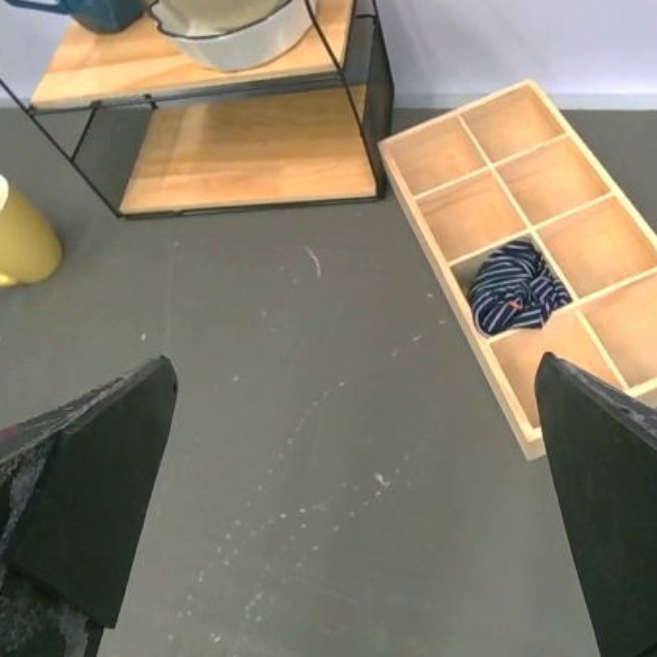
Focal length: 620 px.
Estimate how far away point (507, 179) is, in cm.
56.0
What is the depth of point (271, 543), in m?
0.47
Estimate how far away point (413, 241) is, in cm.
57.8
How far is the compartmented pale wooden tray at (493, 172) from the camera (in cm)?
49.1
